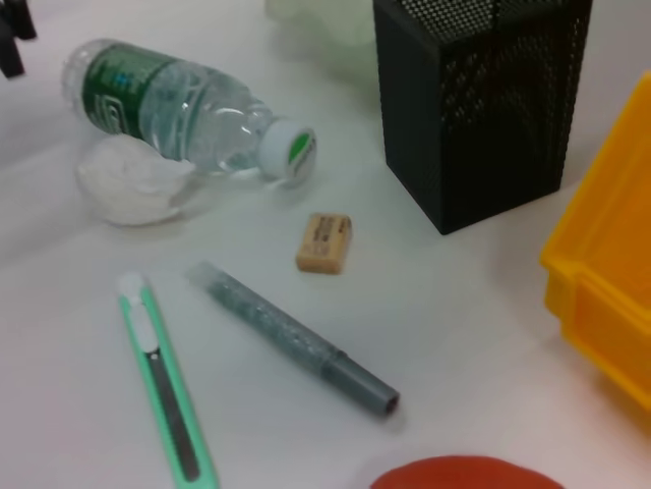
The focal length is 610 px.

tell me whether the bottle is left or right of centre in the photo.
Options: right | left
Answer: left
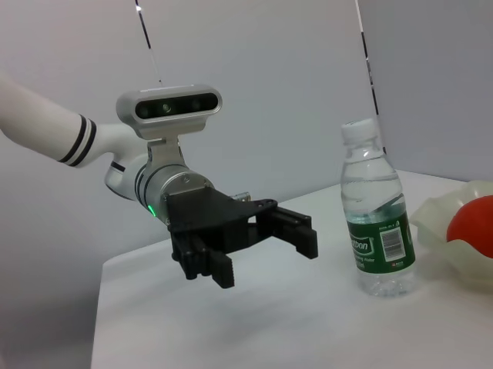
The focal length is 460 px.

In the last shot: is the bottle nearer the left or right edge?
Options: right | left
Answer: right
